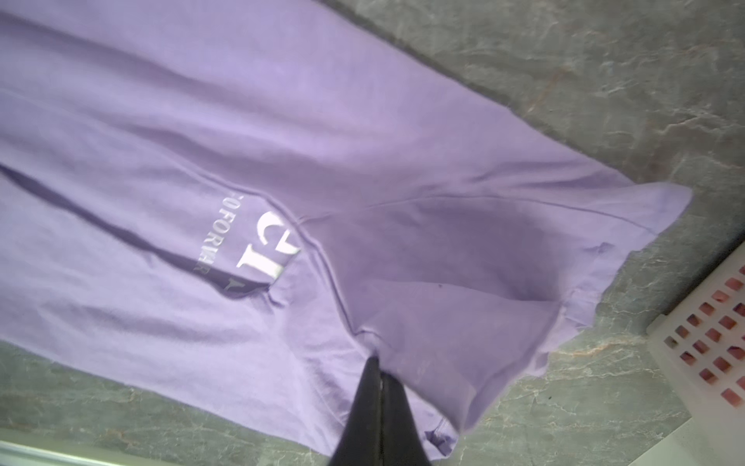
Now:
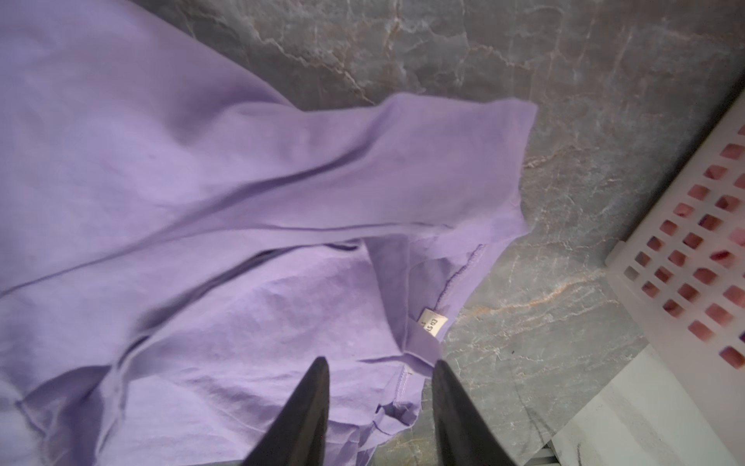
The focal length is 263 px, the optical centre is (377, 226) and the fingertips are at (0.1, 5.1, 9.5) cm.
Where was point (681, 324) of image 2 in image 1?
[715, 391]
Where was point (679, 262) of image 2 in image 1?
[715, 338]
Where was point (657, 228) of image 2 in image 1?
[697, 308]
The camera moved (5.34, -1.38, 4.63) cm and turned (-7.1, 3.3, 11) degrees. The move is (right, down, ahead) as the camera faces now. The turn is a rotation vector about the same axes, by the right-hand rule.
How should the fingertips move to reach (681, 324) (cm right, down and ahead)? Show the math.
In image 1: (715, 391)
Lens distortion: small, but non-square pixels can throw off triangulation
Estimated depth: about 13.3 cm
Right of the camera: about 15.4 cm
Down from the camera: about 4.7 cm
Offset = (right, down, depth) - fingertips = (15.4, 4.7, 13.3) - (0.1, 5.1, 9.5) = (15.3, -0.4, 3.8) cm
If I closed now, would that point be between the fingertips? no
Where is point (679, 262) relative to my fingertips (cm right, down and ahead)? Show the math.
In image 1: (715, 338)
Lens distortion: small, but non-square pixels can throw off triangulation
Estimated depth: about 14.0 cm
Right of the camera = (x - centre x) * depth / focal length = (679 - 377) * 14.0 / 263 = 16.1 cm
Down from the camera = (y - centre y) * depth / focal length = (262 - 226) * 14.0 / 263 = 1.9 cm
Offset = (right, down, depth) - fingertips = (16.1, 1.9, 14.0) - (0.1, 5.1, 9.5) = (16.0, -3.2, 4.5) cm
If I closed now, would that point be between the fingertips? no
